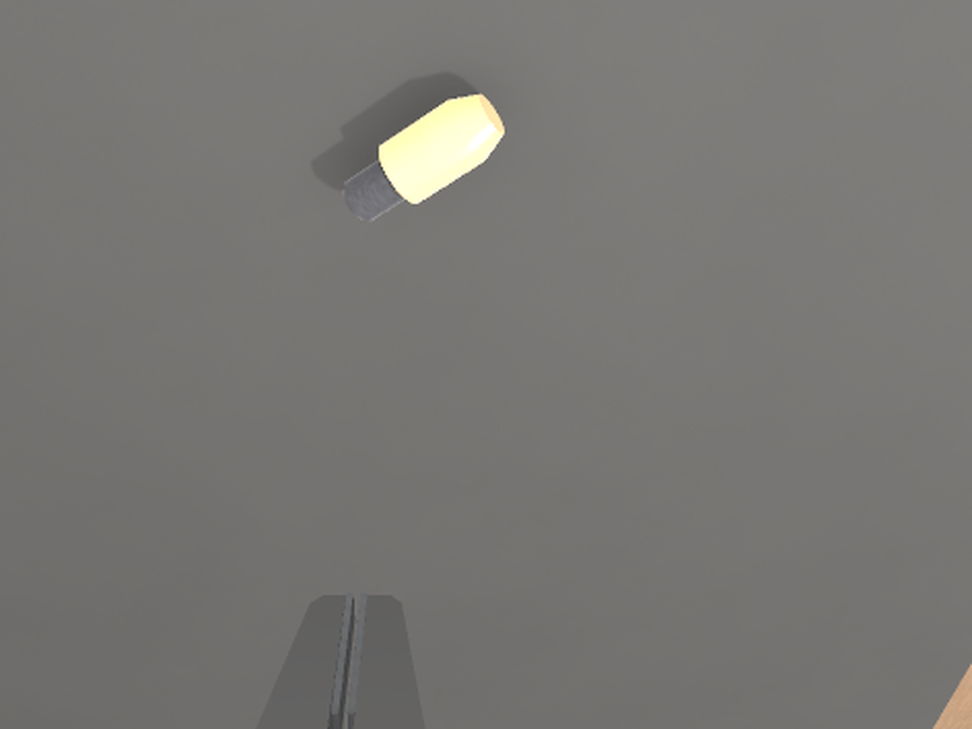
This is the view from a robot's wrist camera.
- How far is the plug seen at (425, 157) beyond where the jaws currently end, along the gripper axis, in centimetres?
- around 12.9 centimetres
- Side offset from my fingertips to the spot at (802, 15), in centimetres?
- 8.8 centimetres right
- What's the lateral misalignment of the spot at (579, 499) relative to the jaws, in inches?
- 2.1 inches right
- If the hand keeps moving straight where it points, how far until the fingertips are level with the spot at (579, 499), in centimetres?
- around 18.0 centimetres
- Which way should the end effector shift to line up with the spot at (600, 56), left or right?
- right
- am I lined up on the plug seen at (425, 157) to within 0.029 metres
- yes
